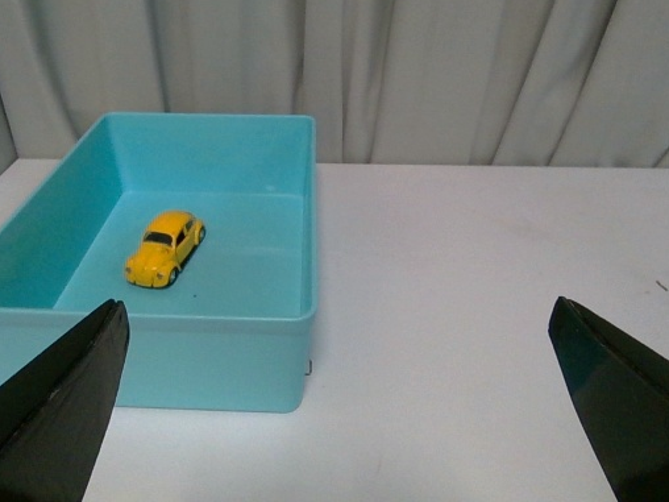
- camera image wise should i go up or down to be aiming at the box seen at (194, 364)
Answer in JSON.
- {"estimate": "down"}
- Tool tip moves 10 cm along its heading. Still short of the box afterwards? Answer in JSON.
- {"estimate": true}
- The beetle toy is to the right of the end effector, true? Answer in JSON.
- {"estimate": false}
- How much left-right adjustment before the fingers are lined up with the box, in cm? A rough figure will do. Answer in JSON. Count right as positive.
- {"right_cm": -7}
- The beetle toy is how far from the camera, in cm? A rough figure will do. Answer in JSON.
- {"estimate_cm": 47}
